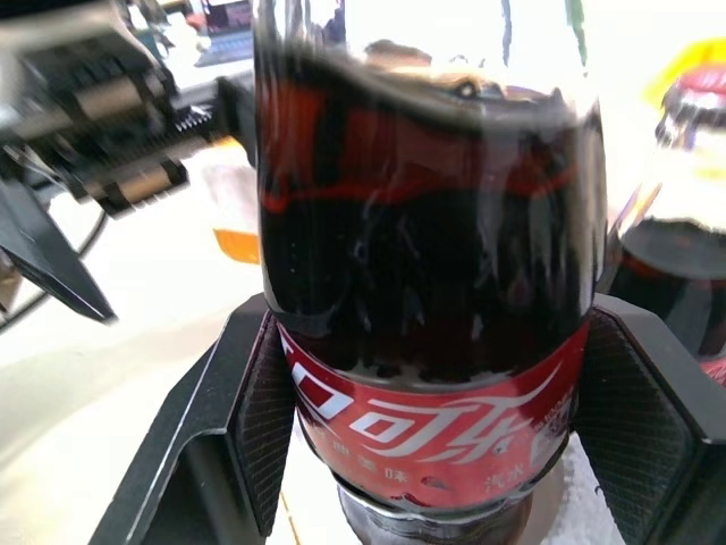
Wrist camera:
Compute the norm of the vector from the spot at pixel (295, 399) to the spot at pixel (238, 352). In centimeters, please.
I'd say 1.5 cm.

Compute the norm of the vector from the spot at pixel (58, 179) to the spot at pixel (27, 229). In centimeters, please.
I'd say 3.0 cm.

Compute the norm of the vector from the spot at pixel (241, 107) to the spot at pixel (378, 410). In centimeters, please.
I'd say 12.7 cm.

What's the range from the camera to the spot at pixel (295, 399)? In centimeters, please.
Somewhere near 7.7 cm.

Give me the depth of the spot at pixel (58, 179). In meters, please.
The depth is 0.136 m.

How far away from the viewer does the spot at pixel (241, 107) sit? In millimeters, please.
The camera is 153 mm from the spot at pixel (241, 107).

